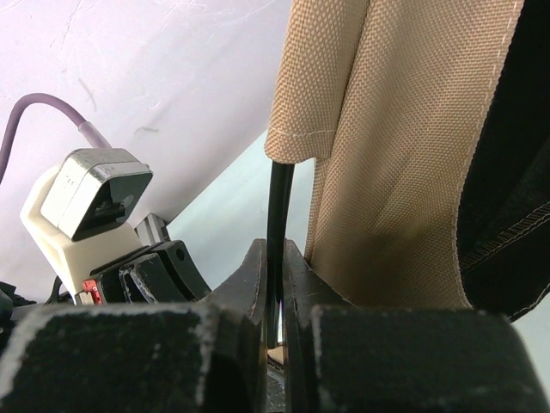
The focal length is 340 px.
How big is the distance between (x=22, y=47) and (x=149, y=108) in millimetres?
161

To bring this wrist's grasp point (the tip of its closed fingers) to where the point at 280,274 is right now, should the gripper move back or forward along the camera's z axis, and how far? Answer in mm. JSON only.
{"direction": "back", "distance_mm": 41}

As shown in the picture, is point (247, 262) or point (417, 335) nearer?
point (417, 335)

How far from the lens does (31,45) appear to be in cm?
40.3

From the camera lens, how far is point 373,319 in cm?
3.3

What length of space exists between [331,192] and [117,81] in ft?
1.501

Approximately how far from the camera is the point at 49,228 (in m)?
0.172

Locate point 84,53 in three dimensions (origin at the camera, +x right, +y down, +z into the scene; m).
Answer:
(-0.252, -0.201, 0.431)

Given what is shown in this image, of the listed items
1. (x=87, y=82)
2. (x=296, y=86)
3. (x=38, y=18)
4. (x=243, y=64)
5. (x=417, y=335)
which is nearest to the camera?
(x=417, y=335)

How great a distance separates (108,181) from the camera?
6.60 inches

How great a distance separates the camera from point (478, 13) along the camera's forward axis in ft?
0.341

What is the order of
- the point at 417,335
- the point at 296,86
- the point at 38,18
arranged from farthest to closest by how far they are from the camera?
1. the point at 38,18
2. the point at 296,86
3. the point at 417,335

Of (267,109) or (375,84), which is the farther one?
(267,109)

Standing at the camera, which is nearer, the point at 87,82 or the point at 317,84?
the point at 317,84

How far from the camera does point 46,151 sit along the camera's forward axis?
48.1 cm

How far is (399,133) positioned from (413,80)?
0.063 ft

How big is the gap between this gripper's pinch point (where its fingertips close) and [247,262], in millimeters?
39

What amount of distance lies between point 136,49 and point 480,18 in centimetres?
46.3

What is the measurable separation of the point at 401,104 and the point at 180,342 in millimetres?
115

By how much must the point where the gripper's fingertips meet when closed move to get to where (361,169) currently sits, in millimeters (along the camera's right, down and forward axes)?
(32, -32, -25)

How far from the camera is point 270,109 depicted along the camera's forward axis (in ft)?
1.974

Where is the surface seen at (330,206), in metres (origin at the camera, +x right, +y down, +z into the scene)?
(0.019, -0.001, 0.127)

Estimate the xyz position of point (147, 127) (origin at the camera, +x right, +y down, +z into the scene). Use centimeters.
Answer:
(-20.7, -12.7, 52.6)

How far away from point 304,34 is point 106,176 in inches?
4.87

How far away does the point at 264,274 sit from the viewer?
0.333ft

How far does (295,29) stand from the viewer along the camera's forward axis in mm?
91

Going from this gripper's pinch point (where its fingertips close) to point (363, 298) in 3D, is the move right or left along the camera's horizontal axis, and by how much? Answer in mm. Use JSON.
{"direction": "right", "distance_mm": 39}
